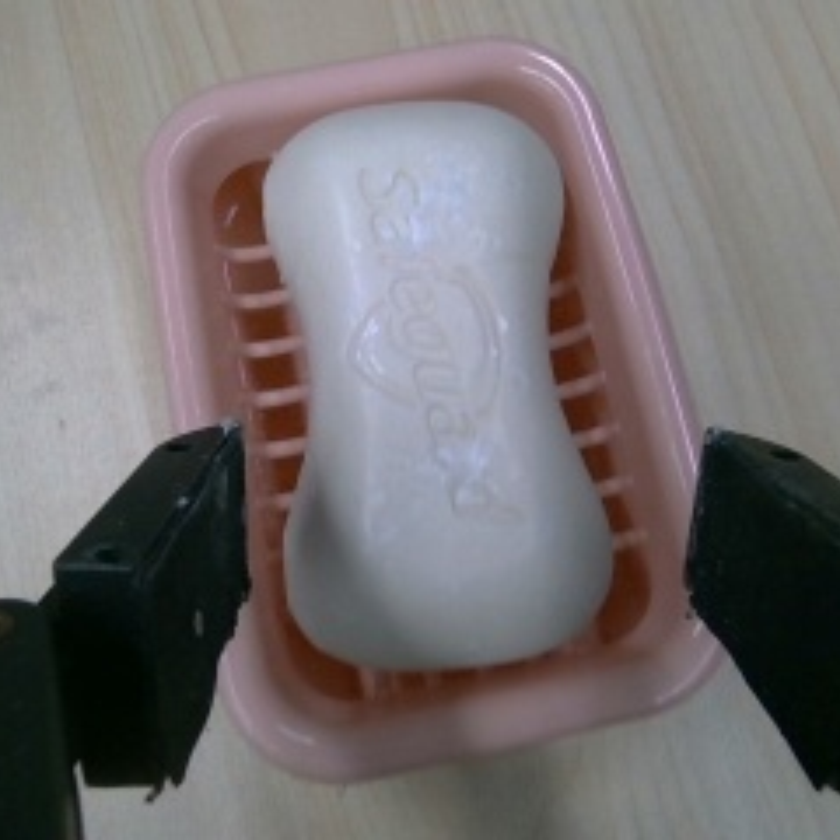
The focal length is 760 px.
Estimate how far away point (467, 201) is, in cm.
11.8
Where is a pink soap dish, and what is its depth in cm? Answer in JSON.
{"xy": [351, 726], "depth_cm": 12.0}
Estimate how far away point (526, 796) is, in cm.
14.6
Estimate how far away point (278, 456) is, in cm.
13.9
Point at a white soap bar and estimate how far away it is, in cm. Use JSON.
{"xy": [449, 540], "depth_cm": 10.9}
